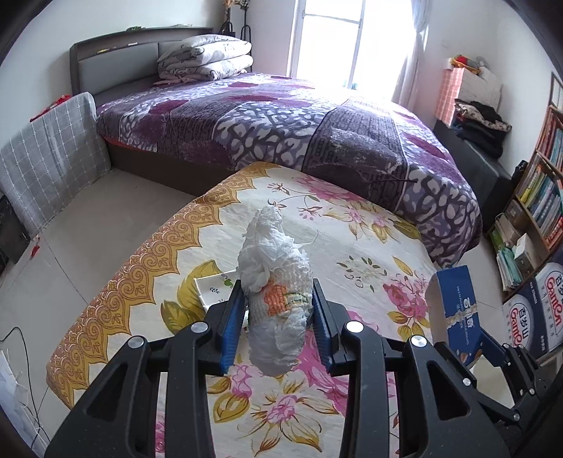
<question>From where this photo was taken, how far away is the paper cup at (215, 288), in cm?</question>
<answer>26.6</answer>
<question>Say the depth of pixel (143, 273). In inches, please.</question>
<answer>11.6</answer>
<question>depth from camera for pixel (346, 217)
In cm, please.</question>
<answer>42.0</answer>
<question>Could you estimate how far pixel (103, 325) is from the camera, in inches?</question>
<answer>8.8</answer>
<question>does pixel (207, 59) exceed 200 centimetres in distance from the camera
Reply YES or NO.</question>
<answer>NO.</answer>
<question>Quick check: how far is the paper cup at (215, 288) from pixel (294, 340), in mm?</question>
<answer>195</answer>
